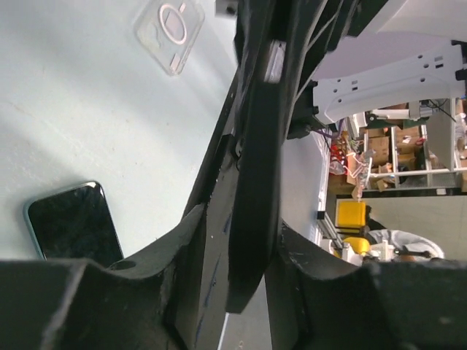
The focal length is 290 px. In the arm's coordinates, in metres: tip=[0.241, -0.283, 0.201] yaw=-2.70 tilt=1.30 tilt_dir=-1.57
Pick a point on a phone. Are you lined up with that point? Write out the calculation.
Phone: at (70, 225)
Going straight down, the gripper lands at: (58, 219)
Error right in the picture ≈ 0.011 m
Error up in the picture ≈ -0.005 m
Picture right, in the arm's axes = (cos(yaw), sin(yaw)) = (cos(-2.70), sin(-2.70)) = (-0.904, -0.427)
Picture up, in the arm's axes = (-sin(yaw), cos(yaw)) = (0.427, -0.904)
Move = error right · picture right + error up · picture up = 0.011 · (-0.904, -0.427) + (-0.005) · (0.427, -0.904) = (-0.012, 0.000) m
New position = tip + move = (0.241, -0.283) + (-0.012, 0.000) = (0.229, -0.283) m
Distance to move = √((-0.012)² + 0.000²) = 0.012 m
Lined up (within 0.02 m)? 0.012 < 0.02, so yes
